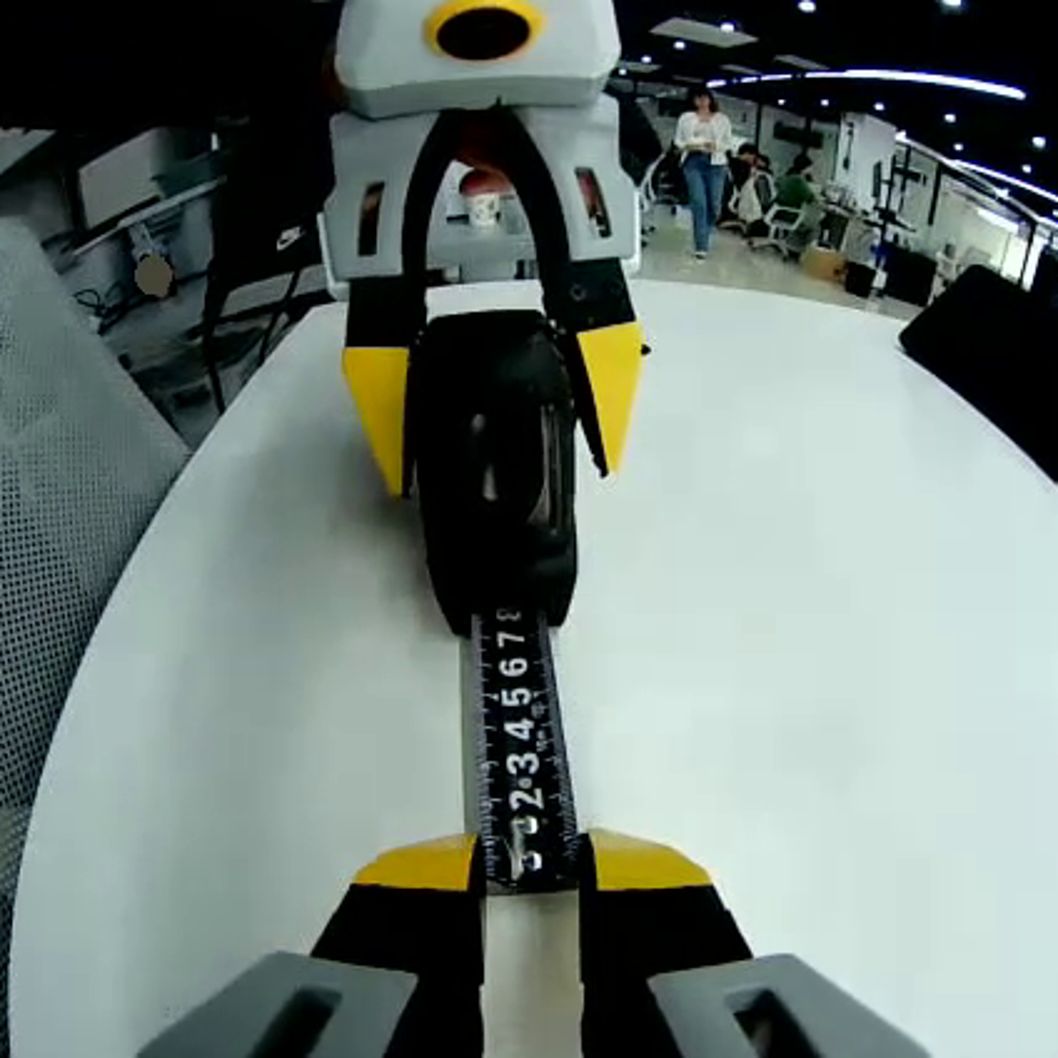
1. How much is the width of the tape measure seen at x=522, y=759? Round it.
approx. 2 centimetres
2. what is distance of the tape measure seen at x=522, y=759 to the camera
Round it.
approx. 13 centimetres
